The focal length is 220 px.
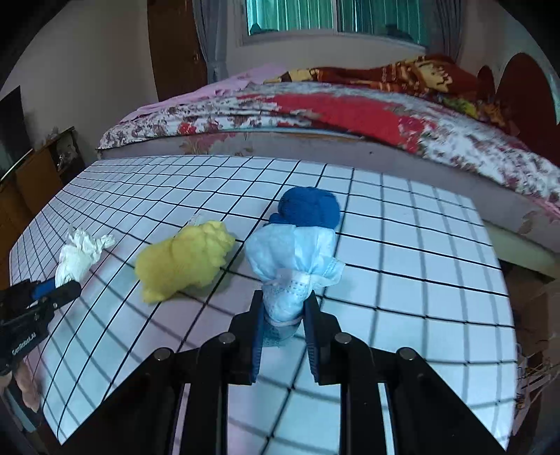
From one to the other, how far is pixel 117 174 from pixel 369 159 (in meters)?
0.591

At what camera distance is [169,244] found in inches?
6.22

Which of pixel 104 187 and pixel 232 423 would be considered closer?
pixel 232 423

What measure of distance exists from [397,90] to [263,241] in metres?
1.171

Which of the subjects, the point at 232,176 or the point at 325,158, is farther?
the point at 325,158

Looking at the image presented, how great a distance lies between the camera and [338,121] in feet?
1.099

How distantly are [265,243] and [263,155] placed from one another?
347mm

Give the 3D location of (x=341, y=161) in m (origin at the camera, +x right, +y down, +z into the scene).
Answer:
(0.108, -0.146, 0.365)

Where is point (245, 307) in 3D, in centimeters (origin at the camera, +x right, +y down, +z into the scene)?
(-3.0, 5.3, 16.6)

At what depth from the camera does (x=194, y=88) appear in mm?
1616

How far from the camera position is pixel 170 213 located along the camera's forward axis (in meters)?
0.271

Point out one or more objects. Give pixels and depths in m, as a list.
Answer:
- light-blue face mask (292,259): 0.113 m

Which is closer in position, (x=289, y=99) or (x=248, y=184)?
(x=248, y=184)

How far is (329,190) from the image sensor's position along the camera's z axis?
10.73 inches

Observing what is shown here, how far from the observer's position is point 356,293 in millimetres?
165

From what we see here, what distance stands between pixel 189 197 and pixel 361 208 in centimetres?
23.8

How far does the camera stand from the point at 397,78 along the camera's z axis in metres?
0.804

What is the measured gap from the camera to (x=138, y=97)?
1.648 m
